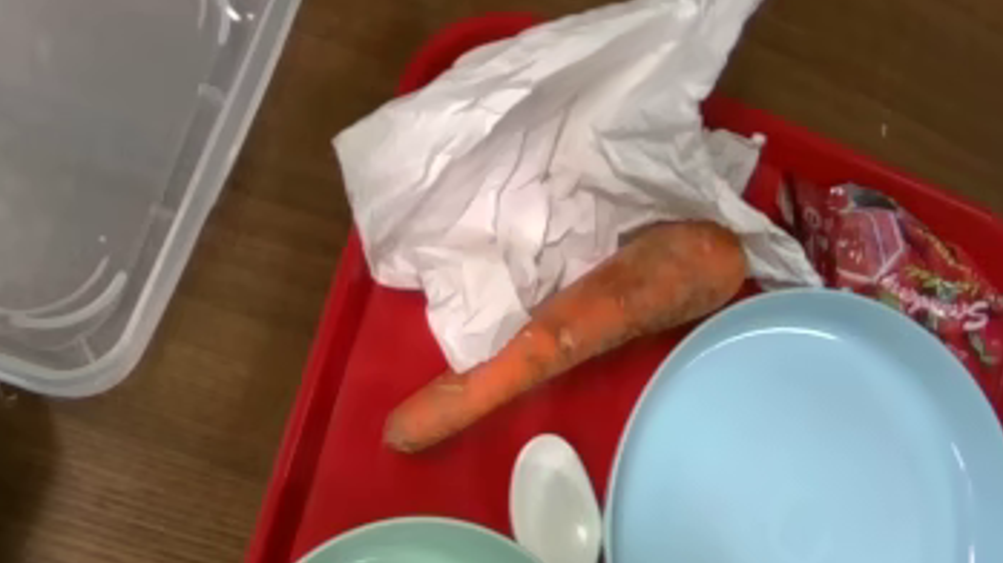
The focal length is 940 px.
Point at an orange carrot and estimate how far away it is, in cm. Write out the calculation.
Position in the image: (673, 274)
Opposite edges: (403, 402), (737, 242)
Apparent size = √((737 - 403)² + (402 - 242)²) = 370 px
Real size ≈ 13.2 cm
Depth = focal length × real size / apparent size = 940 × 13.2 / 370 = 33.5 cm
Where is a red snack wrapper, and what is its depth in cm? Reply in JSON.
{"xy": [877, 251], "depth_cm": 38.6}
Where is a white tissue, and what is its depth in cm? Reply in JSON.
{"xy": [544, 150], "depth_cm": 33.2}
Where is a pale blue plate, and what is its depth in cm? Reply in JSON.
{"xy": [814, 472], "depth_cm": 36.9}
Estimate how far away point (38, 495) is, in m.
0.30
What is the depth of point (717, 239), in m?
0.33
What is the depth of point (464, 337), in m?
0.31
